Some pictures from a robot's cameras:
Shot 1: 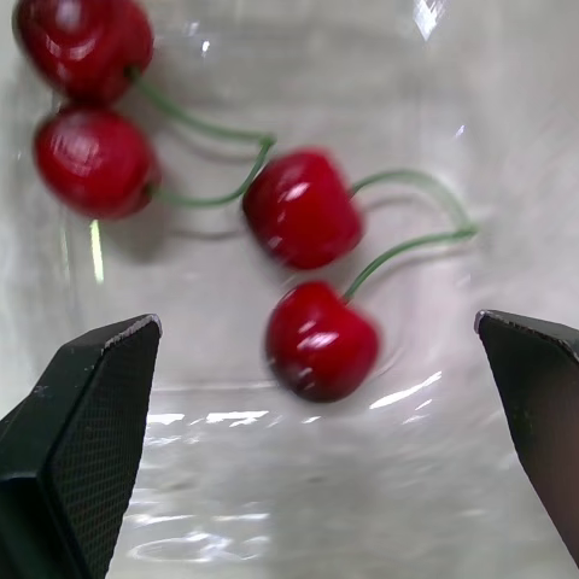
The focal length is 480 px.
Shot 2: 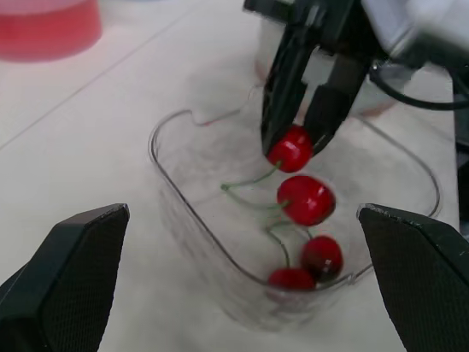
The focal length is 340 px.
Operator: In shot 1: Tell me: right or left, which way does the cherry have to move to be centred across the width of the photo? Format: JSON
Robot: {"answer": "right"}
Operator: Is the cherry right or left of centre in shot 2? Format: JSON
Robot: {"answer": "right"}
